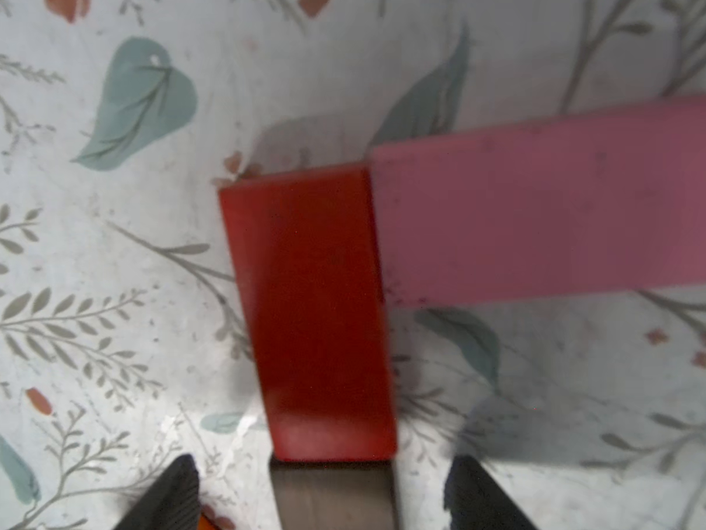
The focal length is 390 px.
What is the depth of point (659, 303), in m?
0.082
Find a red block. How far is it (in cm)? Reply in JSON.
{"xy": [296, 217], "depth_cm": 7.3}
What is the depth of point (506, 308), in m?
0.087
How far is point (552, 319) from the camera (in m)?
0.086
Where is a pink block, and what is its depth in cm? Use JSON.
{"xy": [611, 200], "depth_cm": 6.3}
